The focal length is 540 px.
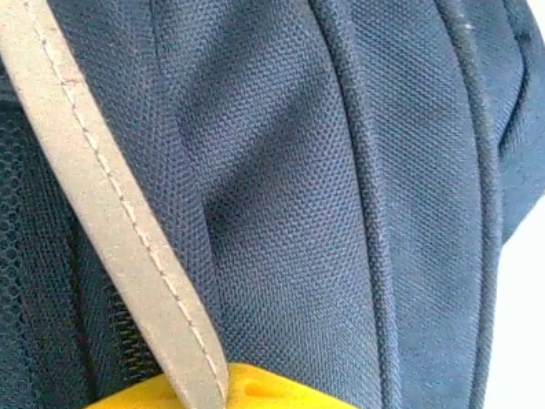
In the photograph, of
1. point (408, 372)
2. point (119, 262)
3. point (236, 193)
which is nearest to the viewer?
point (119, 262)

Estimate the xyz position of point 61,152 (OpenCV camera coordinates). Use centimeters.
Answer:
(-2.9, -0.7, 7.1)

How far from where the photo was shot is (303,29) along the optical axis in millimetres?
91

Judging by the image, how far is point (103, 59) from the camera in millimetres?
78

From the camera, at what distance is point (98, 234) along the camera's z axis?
0.071m

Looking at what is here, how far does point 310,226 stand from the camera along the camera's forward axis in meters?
0.096

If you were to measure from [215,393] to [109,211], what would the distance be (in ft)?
0.093

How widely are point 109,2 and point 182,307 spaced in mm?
47

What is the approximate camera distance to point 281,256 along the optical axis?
9.5cm

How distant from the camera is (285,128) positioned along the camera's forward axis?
9.3 centimetres

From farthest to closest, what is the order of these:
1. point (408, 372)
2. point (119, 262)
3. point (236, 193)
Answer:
1. point (408, 372)
2. point (236, 193)
3. point (119, 262)

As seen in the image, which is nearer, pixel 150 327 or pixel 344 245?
pixel 150 327

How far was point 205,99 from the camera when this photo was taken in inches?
3.52

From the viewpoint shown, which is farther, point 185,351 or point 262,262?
point 262,262

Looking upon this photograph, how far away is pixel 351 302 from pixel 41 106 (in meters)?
0.063

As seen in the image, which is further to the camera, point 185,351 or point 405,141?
point 405,141

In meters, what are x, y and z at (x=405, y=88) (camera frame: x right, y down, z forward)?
(0.025, -0.022, 0.104)

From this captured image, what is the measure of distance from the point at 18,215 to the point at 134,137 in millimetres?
24

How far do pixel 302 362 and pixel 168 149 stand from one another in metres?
0.044

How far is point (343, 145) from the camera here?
0.314ft

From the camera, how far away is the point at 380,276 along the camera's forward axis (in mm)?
103

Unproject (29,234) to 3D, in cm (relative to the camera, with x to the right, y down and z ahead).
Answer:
(-3.9, 0.5, 8.3)

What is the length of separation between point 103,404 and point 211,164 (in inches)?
1.59
